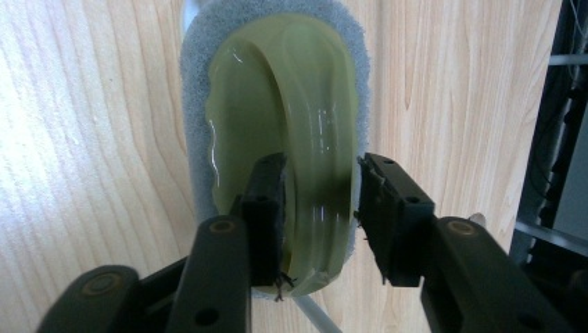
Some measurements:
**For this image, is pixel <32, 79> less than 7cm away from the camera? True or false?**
False.

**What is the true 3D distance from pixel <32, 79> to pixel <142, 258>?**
The distance separating pixel <32, 79> and pixel <142, 258> is roughly 9.1cm.

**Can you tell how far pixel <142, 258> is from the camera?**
Seen from the camera, pixel <142, 258> lies at a depth of 15.1cm.

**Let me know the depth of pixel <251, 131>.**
As far as I can tell, pixel <251, 131> is 10.9cm from the camera.

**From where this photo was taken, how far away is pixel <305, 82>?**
From the lens, pixel <305, 82> is about 9.4cm away.

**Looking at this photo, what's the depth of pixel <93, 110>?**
Pixel <93, 110> is at a depth of 12.5cm.

